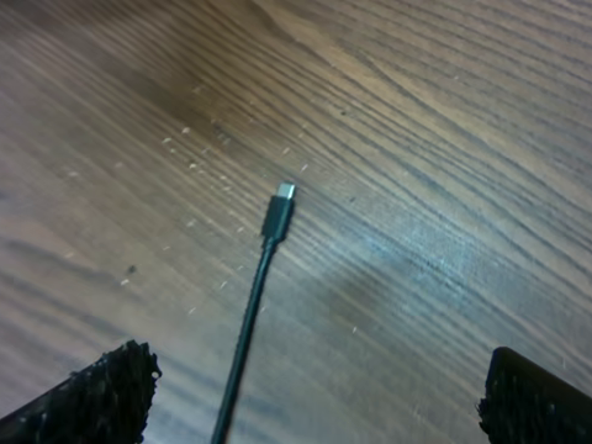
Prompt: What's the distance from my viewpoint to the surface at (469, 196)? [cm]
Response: 18.3 cm

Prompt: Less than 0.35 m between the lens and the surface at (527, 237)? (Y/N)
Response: Y

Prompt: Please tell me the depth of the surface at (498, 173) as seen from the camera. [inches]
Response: 7.2 in

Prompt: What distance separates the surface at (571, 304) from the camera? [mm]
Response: 168 mm

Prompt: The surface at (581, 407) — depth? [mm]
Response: 63 mm

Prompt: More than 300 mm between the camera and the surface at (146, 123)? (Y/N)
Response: N

